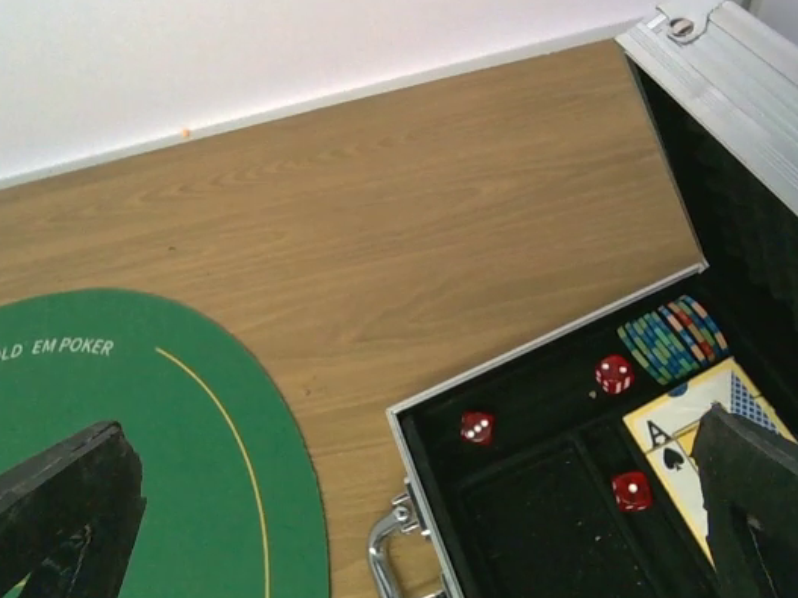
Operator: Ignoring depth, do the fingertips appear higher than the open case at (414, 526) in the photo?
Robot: yes
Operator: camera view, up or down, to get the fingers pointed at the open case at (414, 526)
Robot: down
